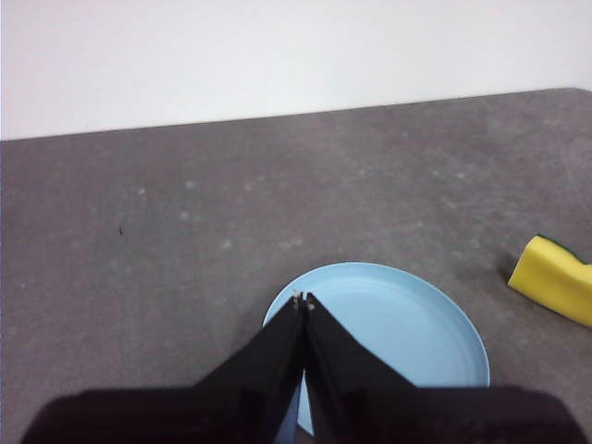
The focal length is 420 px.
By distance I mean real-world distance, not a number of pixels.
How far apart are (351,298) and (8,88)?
590 mm

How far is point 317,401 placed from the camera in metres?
0.099

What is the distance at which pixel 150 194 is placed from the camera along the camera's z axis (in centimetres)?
58.1

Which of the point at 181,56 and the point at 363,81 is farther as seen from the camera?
the point at 363,81

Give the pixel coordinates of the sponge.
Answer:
(552, 289)

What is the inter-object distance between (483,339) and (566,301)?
4.00 inches

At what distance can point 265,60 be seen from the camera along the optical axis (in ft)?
2.415

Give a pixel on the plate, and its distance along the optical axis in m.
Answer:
(393, 334), 0.417 m

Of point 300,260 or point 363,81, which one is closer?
point 300,260

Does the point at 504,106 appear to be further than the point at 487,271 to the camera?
Yes

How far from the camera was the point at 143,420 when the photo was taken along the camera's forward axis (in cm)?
5.2

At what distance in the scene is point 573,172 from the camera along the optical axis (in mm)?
706

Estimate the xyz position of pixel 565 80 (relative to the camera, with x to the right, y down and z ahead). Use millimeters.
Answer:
(636, -346, 1021)

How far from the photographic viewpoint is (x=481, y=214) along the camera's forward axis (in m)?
0.595

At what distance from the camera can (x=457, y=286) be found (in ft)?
1.584

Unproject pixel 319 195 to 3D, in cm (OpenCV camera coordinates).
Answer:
(2.4, -3.9, 60.7)

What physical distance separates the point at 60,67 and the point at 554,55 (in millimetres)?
1008

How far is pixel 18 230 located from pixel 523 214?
661mm

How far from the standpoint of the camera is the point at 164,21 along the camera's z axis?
0.644 meters
